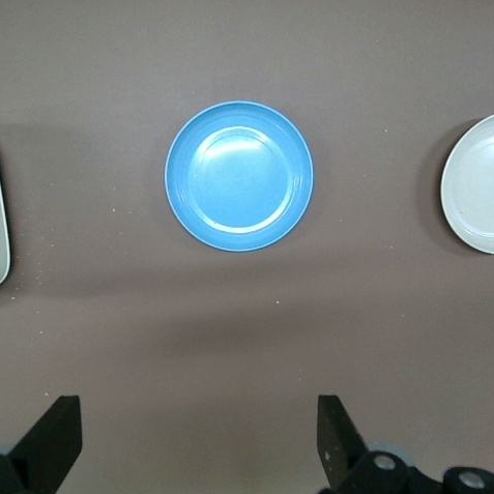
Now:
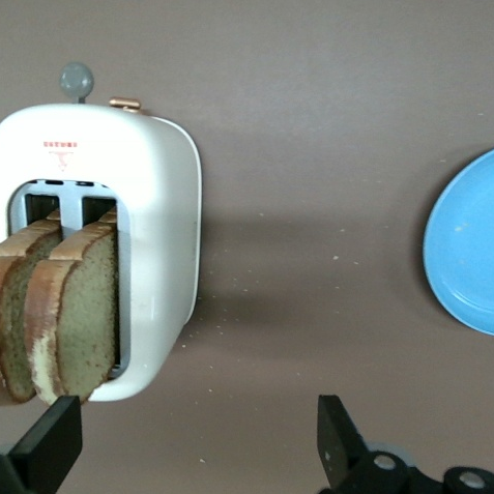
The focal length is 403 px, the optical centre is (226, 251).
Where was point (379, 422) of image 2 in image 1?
[177, 337]
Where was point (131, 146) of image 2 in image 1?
out of view
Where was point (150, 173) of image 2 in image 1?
out of view
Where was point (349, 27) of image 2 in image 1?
[88, 40]
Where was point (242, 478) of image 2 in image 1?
[82, 404]
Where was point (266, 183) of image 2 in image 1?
[51, 160]
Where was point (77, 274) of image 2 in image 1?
out of view
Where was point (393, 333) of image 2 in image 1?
[170, 264]
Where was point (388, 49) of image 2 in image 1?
[119, 52]
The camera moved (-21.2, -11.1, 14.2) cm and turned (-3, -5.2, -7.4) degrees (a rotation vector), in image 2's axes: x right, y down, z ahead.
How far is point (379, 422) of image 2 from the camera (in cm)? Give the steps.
In image 1: (177, 337)
Lens distortion: small
Without the rotation = (177, 337) rotated by (3, 5.2, 7.4) degrees = (205, 310)
Shift in x = 205 - 379 = -174 px
Pixels from centre = 205 - 226 = -21 px
Depth = (focal length * move right - pixels from centre * move ahead) / shift = (403 * (-21.2) - (-21) * 14.2) / (-174) = (-8543.6 - (-298.2)) / (-174) = -8245.4 / (-174) = 47.4 cm
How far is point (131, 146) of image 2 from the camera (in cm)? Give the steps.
In image 1: out of view, so can't triangulate
Depth by eye ≈ 26.0 cm
